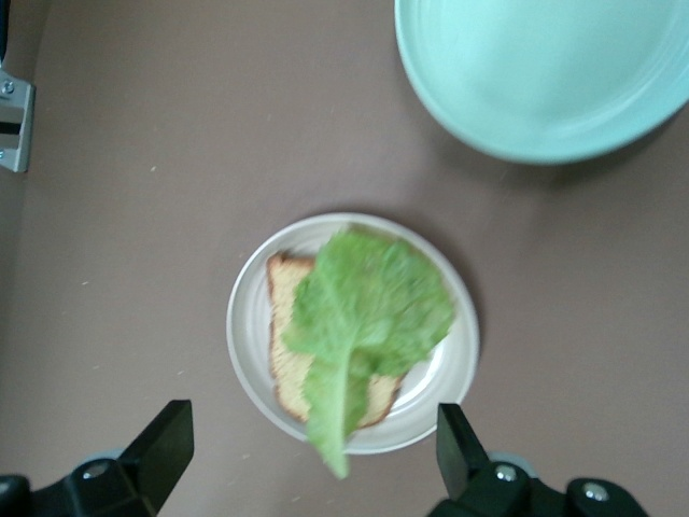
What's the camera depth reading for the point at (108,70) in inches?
13.8
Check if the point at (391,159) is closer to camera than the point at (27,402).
Yes.
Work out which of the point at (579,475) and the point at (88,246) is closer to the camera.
point at (579,475)
